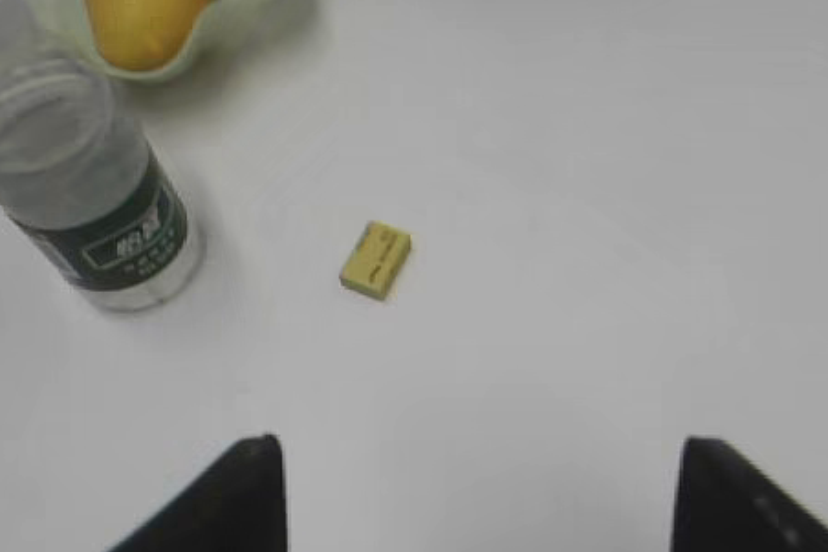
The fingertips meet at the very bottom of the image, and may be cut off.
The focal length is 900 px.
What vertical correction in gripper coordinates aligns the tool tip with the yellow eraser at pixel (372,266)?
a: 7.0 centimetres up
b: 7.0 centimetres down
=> b
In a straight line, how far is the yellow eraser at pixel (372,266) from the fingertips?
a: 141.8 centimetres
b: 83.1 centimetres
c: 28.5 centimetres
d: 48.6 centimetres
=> c
